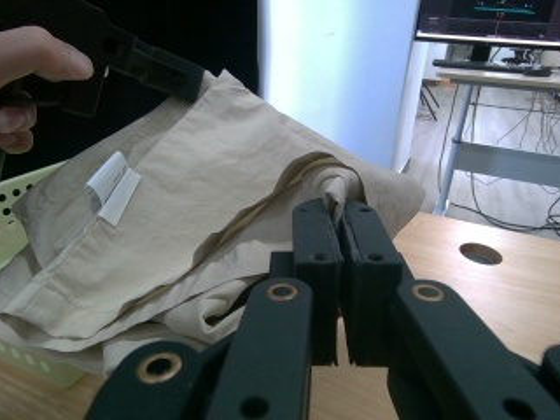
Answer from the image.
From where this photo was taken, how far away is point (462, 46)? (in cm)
173.6 cm.
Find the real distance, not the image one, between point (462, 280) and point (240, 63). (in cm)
139.6 cm.
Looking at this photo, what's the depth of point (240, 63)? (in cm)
157.3 cm.
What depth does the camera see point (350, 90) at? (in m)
1.802 m.
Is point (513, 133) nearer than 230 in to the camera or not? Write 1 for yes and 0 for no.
1
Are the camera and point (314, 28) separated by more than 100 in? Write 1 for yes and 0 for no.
0
